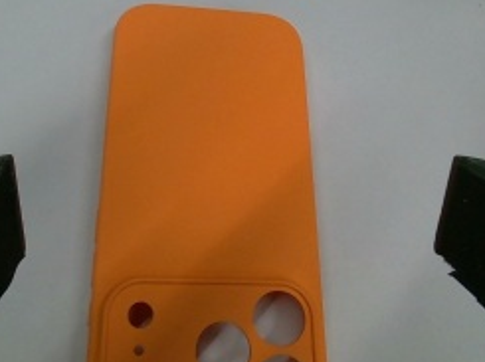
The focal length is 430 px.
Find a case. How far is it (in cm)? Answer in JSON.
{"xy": [208, 161], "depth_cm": 15.3}
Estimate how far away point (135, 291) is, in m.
0.135
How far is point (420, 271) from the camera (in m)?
0.162
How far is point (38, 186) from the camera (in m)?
0.155
